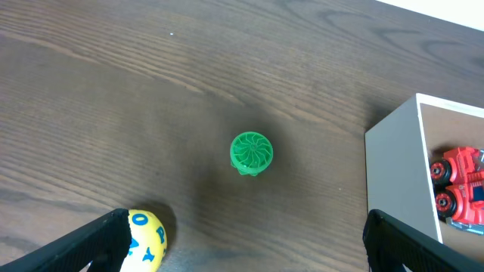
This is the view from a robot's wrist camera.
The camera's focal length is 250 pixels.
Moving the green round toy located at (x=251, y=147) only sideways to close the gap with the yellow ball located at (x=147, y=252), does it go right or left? left
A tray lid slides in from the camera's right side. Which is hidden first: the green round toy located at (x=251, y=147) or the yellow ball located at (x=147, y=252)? the green round toy
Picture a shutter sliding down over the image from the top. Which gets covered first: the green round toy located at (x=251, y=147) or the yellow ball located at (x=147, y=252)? the green round toy
